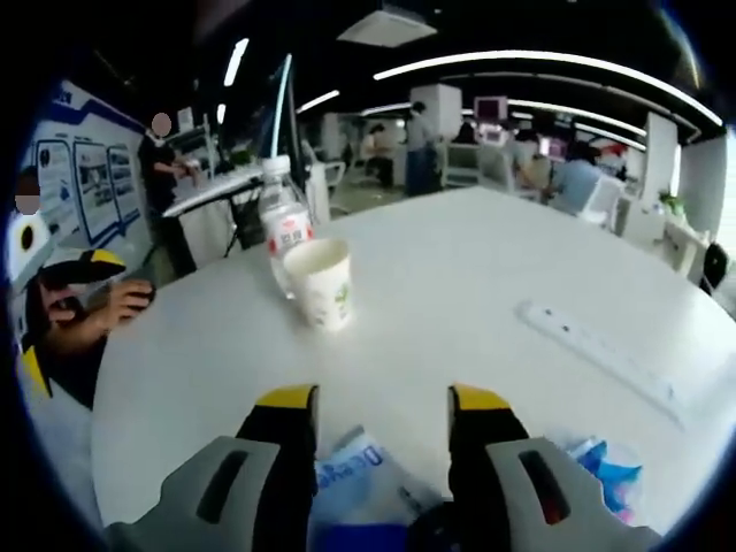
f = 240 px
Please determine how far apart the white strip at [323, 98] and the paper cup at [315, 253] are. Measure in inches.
214.3 in
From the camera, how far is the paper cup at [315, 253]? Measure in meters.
Roughly 0.256 m from the viewpoint.
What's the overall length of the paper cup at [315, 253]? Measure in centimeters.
Roughly 9.4 cm at its longest.
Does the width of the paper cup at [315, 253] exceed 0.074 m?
no
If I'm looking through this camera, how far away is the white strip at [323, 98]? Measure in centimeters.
399.1 cm from the camera.
